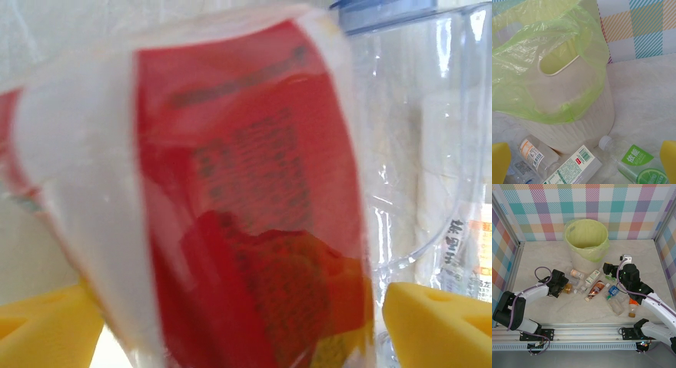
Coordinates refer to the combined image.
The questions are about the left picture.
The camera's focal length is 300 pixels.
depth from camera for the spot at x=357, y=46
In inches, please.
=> That's 5.0 inches.
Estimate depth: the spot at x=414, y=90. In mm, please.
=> The depth is 150 millimetres.
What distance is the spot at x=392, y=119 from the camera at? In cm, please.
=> It's about 14.8 centimetres away.
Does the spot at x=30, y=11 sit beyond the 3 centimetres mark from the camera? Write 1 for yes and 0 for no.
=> 1
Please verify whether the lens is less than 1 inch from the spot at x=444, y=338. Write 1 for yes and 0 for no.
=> 0
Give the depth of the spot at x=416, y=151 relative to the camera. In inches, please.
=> Close to 6.3 inches.
